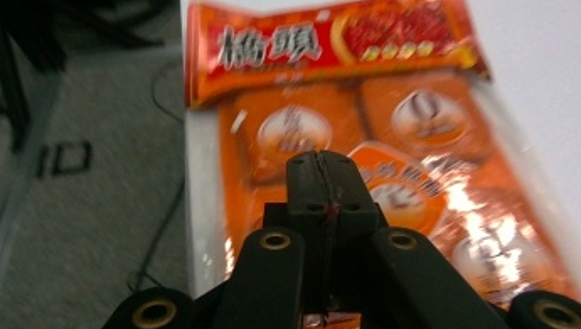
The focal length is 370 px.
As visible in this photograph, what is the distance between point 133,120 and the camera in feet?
3.792

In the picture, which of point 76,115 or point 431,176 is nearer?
point 431,176

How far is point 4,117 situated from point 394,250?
1.475 m

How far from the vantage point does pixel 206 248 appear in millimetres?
168

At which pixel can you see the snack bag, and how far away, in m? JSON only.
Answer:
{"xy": [398, 110], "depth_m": 0.194}

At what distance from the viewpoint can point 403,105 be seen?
19.7 cm

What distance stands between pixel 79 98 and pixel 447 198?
1.332 metres

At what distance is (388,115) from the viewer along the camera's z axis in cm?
19.1

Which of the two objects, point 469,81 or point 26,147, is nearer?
point 469,81

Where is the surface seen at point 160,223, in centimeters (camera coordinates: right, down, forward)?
(-34.0, 15.5, 94.8)

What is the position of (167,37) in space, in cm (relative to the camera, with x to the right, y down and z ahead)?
(-45.7, -46.9, 135.4)

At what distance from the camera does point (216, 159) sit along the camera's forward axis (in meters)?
0.197

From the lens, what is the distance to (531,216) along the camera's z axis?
161mm

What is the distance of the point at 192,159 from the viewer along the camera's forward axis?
0.651 feet

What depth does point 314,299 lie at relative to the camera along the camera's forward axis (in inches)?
3.18

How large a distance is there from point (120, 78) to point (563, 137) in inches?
52.43

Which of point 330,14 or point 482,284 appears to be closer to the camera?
point 482,284

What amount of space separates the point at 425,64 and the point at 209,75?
0.428 feet
